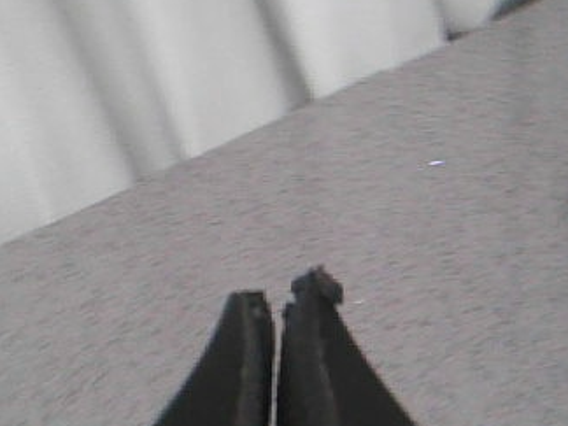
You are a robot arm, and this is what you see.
What's the z-distance of pixel [475, 141] from the camera? I need it in centimeters. Answer: 59.8 centimetres.
Less than 80 centimetres between the lens and pixel [72, 81]? Yes or no? Answer: Yes.
In this image, is pixel [425, 360] over 90 centimetres away from the camera? Yes or no? Answer: No.
Please tell me the depth of pixel [367, 39] as seen from the camera. I need it in centimeters. Answer: 66.1 centimetres.
I'm trying to tell which is farther from the camera, pixel [53, 423] or pixel [509, 170]. Answer: Pixel [509, 170].
I need the actual distance from pixel [509, 170] to pixel [56, 270], not the on-screen one. I need it in centimeters. Answer: 30.2 centimetres.
the depth at pixel [56, 270]? I need it in centimeters. Answer: 57.2 centimetres.
